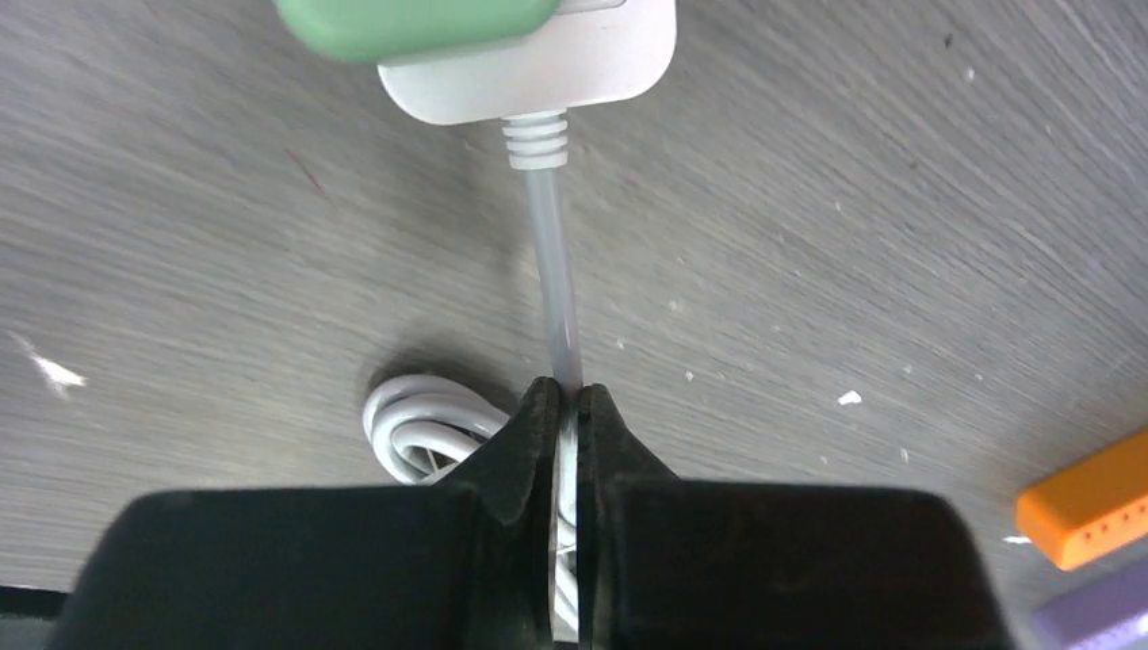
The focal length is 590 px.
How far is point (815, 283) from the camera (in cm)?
21.1
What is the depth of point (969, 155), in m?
0.196
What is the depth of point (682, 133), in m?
0.168
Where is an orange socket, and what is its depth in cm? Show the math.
Pixel: (1082, 511)
Opposite edges: (1075, 464), (1116, 547)
Size in pixels = sqrt((1116 - 1075)**2 + (547 - 464)**2) = 93 px
Physical size ~ 5.0 cm
Distance from the camera = focal length * physical size / size in pixels = 590 * 5.0 / 93 = 31.7 cm
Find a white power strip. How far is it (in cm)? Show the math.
Pixel: (596, 54)
Opposite edges: (383, 82), (674, 37)
Size in pixels = sqrt((674 - 383)**2 + (82 - 37)**2) = 294 px
Physical size ~ 5.1 cm
Distance from the camera = focal length * physical size / size in pixels = 590 * 5.1 / 294 = 10.2 cm
